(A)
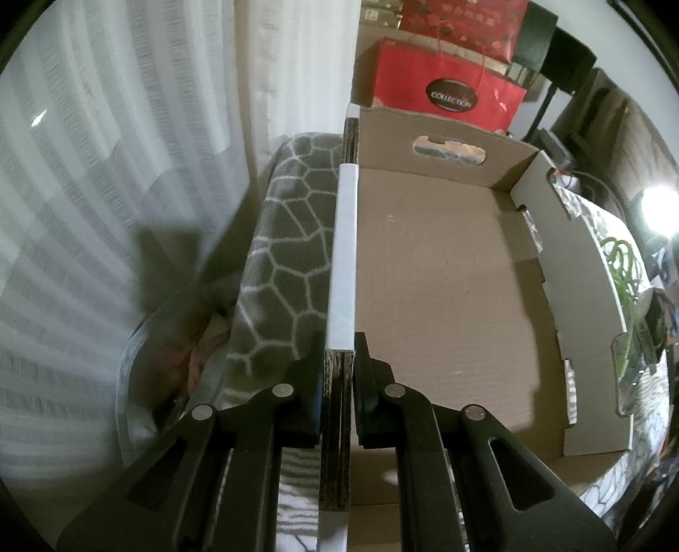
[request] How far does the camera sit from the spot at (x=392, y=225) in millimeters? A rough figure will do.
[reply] 183 millimeters
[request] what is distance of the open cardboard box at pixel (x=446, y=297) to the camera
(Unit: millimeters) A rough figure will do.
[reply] 158 millimeters
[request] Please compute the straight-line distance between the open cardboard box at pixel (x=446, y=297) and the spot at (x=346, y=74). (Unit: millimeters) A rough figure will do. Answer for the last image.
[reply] 360 millimeters
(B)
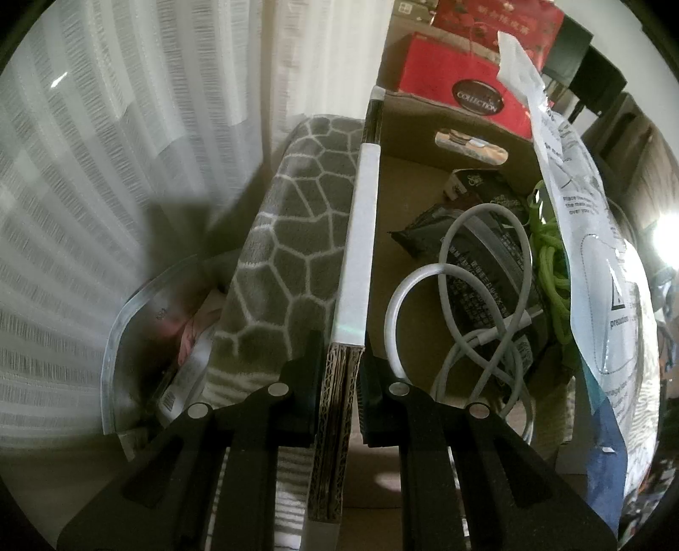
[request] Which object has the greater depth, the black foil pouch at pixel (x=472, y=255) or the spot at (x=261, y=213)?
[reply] the spot at (x=261, y=213)
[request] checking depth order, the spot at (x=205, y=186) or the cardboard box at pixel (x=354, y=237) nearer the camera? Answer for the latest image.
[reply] the cardboard box at pixel (x=354, y=237)
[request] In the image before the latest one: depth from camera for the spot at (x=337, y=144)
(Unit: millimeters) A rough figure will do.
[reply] 231 millimeters
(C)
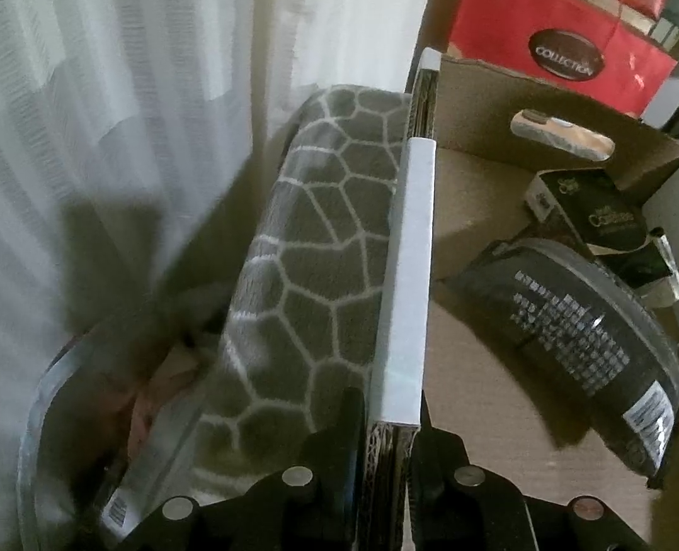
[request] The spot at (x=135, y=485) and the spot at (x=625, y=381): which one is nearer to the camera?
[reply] the spot at (x=625, y=381)
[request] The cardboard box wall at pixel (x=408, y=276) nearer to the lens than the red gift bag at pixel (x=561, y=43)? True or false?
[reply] true
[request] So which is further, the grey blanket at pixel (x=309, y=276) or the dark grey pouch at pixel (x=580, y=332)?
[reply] the grey blanket
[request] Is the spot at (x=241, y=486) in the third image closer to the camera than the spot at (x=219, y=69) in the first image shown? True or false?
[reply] true
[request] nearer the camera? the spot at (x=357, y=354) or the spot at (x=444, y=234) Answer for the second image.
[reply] the spot at (x=357, y=354)
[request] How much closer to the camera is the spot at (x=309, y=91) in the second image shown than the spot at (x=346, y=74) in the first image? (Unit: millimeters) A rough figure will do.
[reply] 105 millimeters
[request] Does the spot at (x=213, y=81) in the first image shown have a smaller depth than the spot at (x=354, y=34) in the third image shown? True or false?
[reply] true
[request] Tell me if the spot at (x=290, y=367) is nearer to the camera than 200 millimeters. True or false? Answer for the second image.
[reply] true
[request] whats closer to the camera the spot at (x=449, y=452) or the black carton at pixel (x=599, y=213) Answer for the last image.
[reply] the spot at (x=449, y=452)
